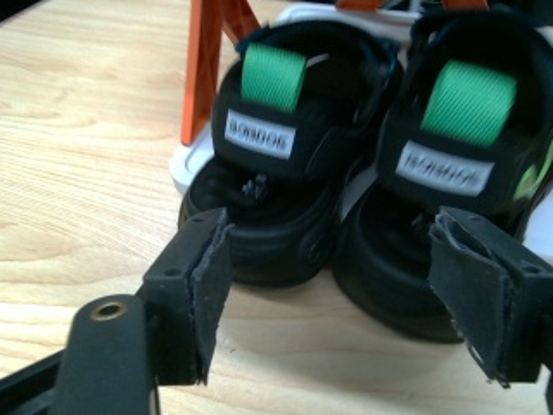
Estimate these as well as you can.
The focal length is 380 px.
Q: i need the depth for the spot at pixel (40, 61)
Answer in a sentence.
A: In this image, the depth of the spot at pixel (40, 61) is roughly 35.5 centimetres.
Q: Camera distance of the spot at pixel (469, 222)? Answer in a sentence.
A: The distance from the camera to the spot at pixel (469, 222) comes out to 8.5 centimetres.
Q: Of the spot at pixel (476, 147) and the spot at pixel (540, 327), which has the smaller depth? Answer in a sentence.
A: Of the spot at pixel (476, 147) and the spot at pixel (540, 327), the camera is closer to the spot at pixel (540, 327).
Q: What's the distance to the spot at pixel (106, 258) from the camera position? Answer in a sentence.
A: The camera depth at the spot at pixel (106, 258) is 20.5 centimetres.
